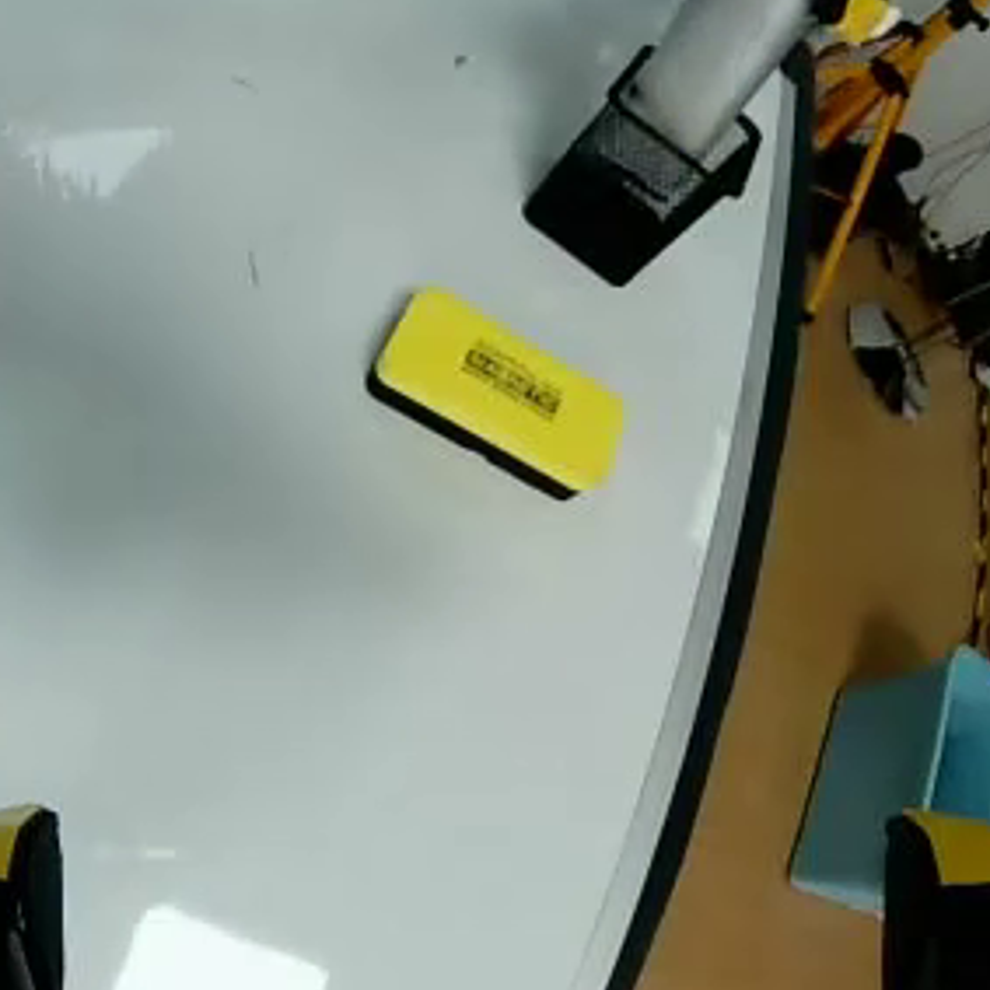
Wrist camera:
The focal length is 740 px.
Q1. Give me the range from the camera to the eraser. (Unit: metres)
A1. 0.306

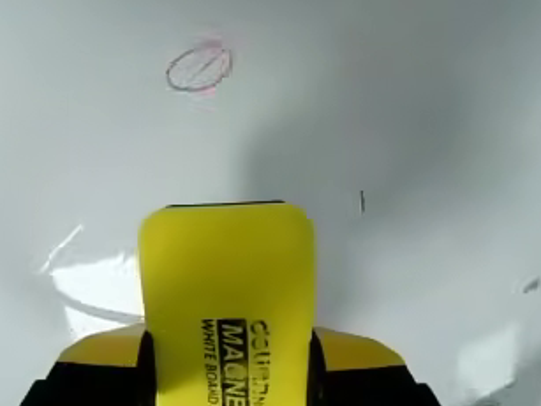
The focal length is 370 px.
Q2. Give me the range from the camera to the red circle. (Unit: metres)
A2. 0.185

